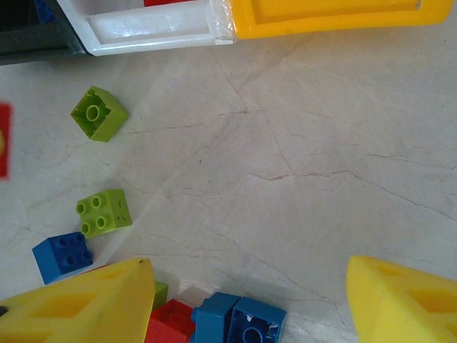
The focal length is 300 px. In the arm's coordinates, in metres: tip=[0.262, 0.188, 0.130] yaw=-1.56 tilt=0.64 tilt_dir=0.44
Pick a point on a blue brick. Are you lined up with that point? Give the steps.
Blue brick: pixel (251, 324)
Where the gripper would land if lowered vertically: (300, 228)
Error right in the picture ≈ -0.030 m
Error up in the picture ≈ -0.059 m
Picture right, in the arm's axes = (cos(yaw), sin(yaw)) = (cos(-1.56), sin(-1.56)) = (0.011, -1.000)
Picture up, in the arm's axes = (-sin(yaw), cos(yaw)) = (1.000, 0.011)
Move = error right * picture right + error up * picture up = -0.030 * (0.011, -1.000) + (-0.059) * (1.000, 0.011) = (-0.059, 0.029) m
Goal = tip + move = (0.262, 0.188) + (-0.059, 0.029) = (0.203, 0.217) m
Distance to move = sqrt((-0.059)^2 + 0.029^2) = 0.066 m
Lined up (within 0.02 m)? 0.066 >= 0.02, so no
